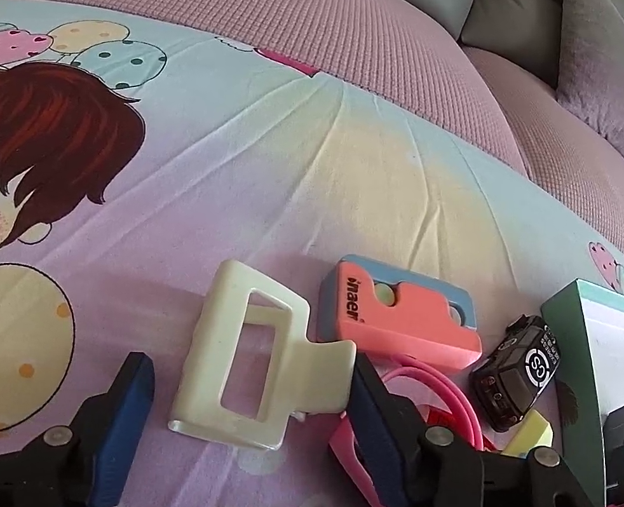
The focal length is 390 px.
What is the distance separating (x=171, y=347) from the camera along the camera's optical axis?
4.80 inches

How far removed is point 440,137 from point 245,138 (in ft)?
0.538

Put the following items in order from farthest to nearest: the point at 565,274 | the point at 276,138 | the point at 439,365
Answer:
1. the point at 565,274
2. the point at 276,138
3. the point at 439,365

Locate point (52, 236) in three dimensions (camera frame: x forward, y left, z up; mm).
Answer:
(122, 96, 7)

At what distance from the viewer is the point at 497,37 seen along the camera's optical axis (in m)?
0.711

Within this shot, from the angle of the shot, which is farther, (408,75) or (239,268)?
(408,75)

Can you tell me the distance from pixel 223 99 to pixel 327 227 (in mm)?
98

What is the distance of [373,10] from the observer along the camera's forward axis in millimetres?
449

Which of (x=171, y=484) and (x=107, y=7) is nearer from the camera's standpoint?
(x=171, y=484)

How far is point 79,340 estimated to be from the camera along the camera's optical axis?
0.109 metres

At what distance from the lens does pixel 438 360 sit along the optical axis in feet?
0.479

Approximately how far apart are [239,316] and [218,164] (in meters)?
0.092

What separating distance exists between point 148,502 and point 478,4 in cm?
98.2

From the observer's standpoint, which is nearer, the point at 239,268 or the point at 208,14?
the point at 239,268

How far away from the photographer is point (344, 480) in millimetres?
120

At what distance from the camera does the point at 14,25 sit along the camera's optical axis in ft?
0.613

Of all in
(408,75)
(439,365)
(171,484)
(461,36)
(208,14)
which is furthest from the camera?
(461,36)

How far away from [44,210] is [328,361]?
0.121m

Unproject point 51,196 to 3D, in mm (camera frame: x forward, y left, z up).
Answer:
(130, 103, 24)

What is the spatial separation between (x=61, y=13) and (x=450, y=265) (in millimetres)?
327

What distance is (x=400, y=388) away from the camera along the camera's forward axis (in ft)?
0.481

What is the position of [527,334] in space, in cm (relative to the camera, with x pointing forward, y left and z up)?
(16.7, -10.6, -3.8)

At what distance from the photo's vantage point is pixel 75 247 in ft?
0.409
